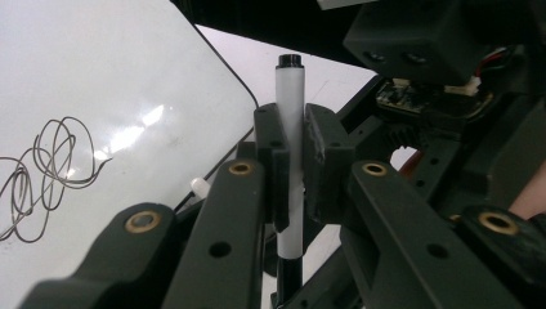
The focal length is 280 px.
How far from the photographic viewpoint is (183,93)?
23.6 cm

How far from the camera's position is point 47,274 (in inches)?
5.98

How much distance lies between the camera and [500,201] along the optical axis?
94mm

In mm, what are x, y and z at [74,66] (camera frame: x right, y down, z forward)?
(-137, -61, 190)

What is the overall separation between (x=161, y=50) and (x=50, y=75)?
0.269 ft

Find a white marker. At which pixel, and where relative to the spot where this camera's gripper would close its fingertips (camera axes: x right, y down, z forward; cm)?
(287,80), offset (0.1, -2.2, -0.6)

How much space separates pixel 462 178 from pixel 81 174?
20.3 centimetres

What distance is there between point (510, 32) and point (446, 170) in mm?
55

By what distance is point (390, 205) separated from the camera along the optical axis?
0.061m

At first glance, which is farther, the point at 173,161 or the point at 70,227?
the point at 173,161

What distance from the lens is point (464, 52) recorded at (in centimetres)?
10.3

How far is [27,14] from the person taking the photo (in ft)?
0.601

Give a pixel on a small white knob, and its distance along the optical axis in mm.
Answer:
(201,187), 214 mm

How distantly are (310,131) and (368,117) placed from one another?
2.60 inches

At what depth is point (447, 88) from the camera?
0.121 meters

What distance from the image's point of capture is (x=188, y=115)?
232 millimetres

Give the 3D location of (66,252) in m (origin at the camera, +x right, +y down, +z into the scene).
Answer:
(-0.119, 0.056, 0.159)

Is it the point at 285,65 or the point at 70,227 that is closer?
the point at 285,65
